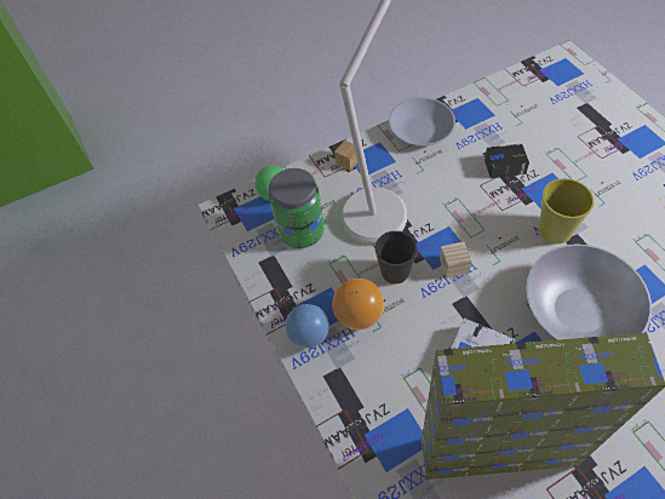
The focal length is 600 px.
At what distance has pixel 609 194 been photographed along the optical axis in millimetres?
1052

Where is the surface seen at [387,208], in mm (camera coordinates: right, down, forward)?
(97, -72, 1050)

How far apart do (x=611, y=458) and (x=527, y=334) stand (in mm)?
207

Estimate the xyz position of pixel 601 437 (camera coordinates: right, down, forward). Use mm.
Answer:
(318, 223, 689)

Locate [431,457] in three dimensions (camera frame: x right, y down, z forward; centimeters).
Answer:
(12.0, 24.9, 71.5)

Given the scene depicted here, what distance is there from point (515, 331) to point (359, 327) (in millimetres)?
248

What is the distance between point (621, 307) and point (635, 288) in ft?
0.116

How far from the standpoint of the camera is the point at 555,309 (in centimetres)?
93.4

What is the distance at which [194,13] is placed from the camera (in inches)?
104.92

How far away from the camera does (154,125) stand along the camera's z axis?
2.301 m

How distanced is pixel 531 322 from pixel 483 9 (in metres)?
2.038

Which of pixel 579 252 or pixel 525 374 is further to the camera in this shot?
pixel 579 252

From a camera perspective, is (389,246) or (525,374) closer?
(525,374)

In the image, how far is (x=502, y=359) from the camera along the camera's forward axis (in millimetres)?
571

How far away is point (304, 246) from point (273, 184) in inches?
5.17

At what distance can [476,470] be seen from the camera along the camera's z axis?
0.790m

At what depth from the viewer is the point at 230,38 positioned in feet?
8.387

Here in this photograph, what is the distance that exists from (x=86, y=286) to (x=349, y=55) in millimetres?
1347

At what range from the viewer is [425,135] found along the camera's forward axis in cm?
115.8

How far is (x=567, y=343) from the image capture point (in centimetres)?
57.4
